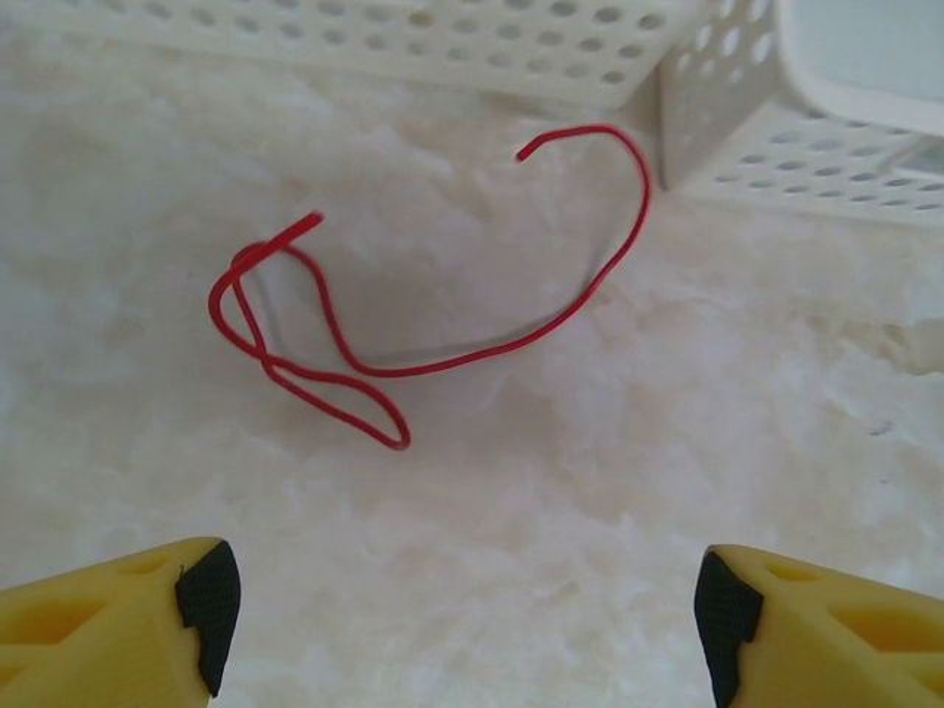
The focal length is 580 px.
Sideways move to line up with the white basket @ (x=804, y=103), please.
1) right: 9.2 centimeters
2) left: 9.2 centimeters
1
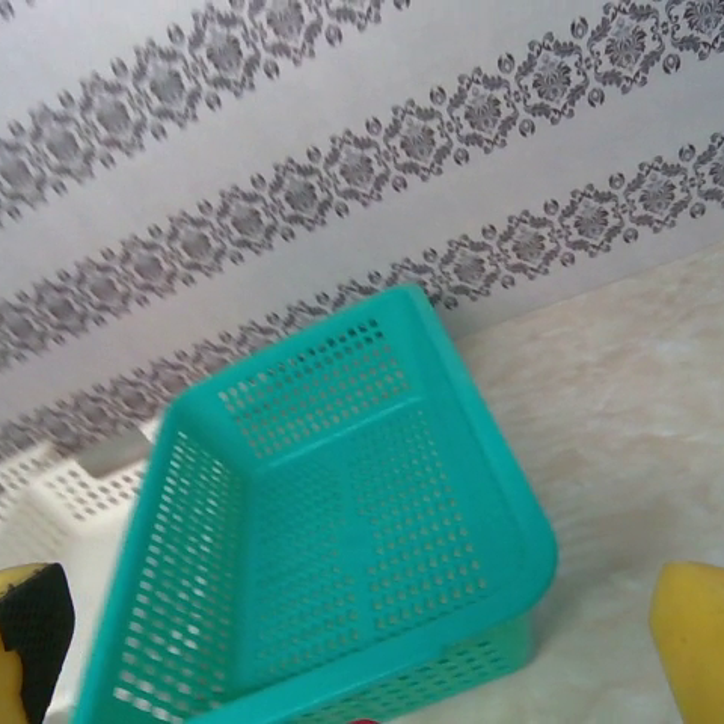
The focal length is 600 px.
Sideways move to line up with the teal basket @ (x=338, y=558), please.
left: 1.4 centimeters
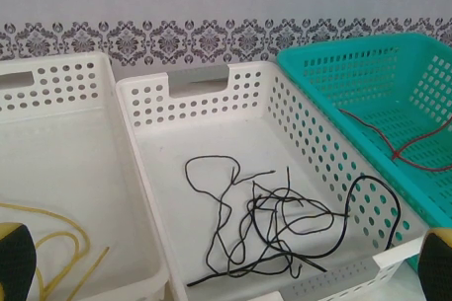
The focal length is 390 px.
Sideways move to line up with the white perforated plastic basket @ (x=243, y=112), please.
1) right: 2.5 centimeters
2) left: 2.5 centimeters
1
